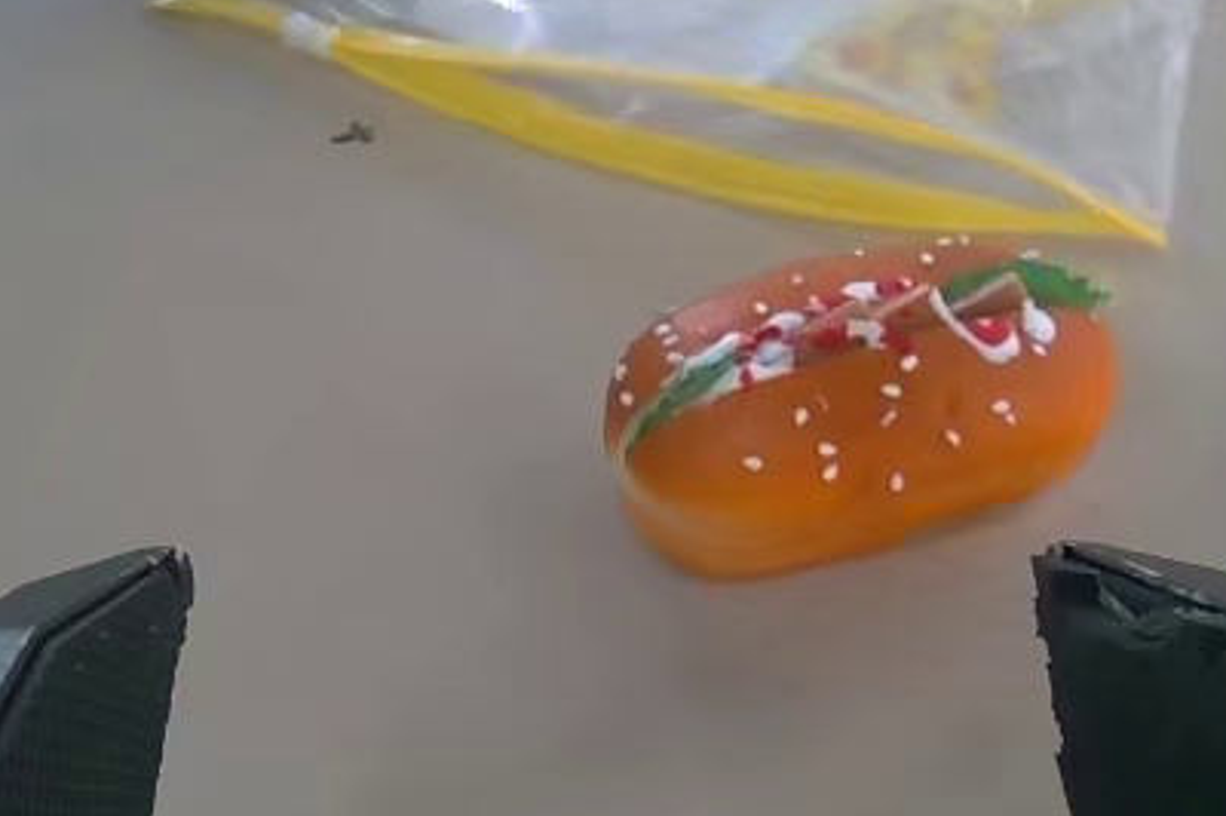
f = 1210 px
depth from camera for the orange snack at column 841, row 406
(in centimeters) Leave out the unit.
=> 17
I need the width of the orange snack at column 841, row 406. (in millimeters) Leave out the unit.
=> 45
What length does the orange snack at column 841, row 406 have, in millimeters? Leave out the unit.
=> 78
